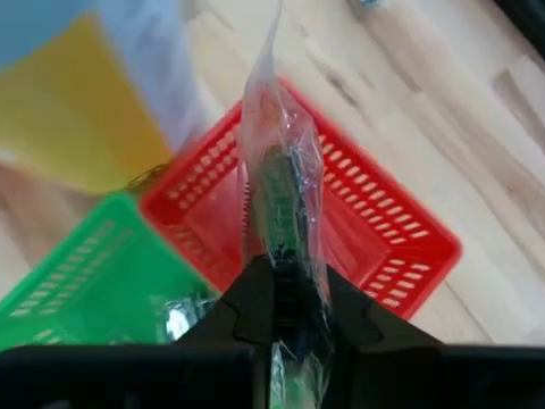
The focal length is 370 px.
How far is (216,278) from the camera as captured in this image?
0.645 ft

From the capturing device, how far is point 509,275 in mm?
278

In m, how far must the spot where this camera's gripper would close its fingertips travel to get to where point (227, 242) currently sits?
0.15

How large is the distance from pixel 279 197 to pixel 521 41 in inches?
12.32

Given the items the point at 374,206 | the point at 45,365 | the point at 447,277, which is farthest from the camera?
the point at 447,277

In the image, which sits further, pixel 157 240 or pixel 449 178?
pixel 449 178

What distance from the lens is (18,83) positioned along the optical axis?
84 millimetres

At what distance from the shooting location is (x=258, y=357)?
41mm

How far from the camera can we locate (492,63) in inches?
11.79

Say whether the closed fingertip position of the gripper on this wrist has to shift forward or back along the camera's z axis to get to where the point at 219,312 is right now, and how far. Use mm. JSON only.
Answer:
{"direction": "back", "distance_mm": 40}

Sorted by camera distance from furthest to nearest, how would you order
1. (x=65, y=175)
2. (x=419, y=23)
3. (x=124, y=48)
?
(x=419, y=23) → (x=65, y=175) → (x=124, y=48)

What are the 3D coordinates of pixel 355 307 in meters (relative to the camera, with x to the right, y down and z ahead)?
(0.016, 0.020, 0.074)

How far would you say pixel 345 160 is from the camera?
0.23 m

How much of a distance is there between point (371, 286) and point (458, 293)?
69mm

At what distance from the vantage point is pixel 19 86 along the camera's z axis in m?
0.09

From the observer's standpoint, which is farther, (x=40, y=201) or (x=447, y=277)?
(x=447, y=277)

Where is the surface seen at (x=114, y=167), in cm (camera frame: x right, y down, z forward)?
(-7.2, -1.7, 16.4)

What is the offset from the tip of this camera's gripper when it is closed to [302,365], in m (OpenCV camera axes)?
(0.003, 0.020, -0.019)

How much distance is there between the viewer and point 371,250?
26.7 cm

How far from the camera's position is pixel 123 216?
0.21 m

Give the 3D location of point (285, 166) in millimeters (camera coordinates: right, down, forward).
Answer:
(3, -10, 98)

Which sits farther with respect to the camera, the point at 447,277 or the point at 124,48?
the point at 447,277

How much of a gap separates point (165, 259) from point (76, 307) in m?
0.07

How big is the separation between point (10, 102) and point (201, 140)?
0.12 m

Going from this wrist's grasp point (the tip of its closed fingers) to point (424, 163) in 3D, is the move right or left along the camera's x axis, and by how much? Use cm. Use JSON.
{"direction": "right", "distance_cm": 10.9}

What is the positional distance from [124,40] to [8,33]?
0.114ft

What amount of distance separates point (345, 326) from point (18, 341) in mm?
217
